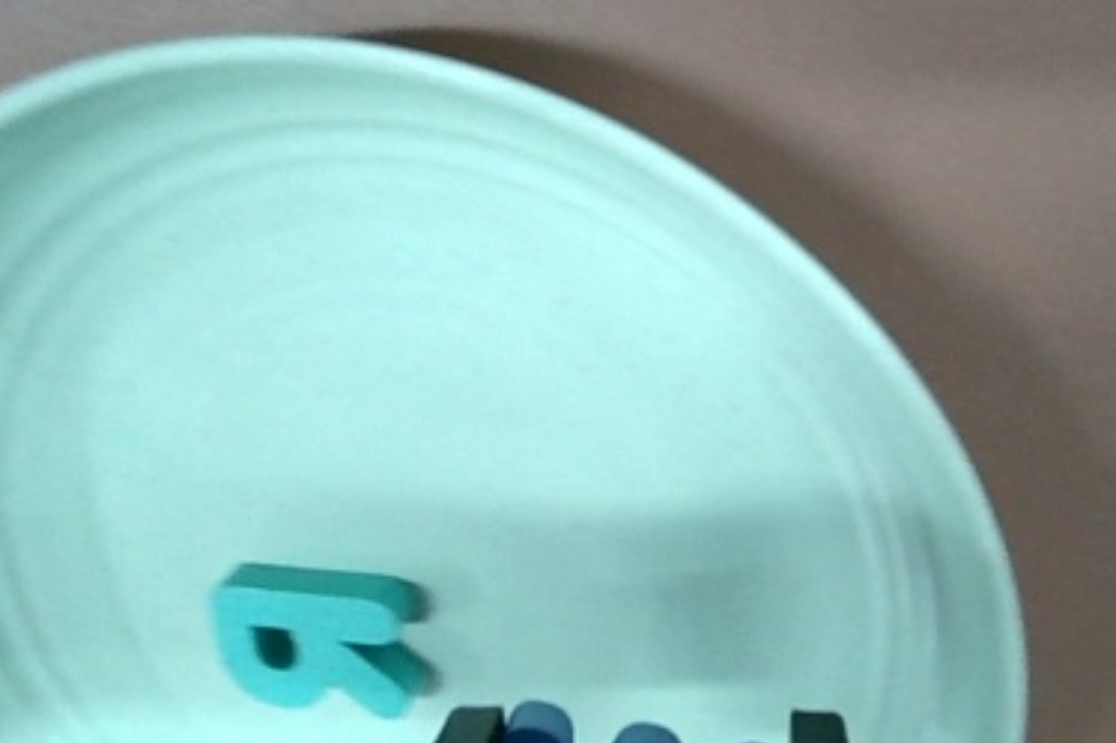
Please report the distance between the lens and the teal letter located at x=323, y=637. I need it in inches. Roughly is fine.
The camera is 8 inches from the teal letter located at x=323, y=637.
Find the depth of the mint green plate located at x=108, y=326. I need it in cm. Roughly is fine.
It's about 19 centimetres away.
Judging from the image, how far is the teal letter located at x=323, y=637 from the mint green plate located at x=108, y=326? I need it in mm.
Somewhere around 63 millimetres.
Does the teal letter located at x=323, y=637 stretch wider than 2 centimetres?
yes
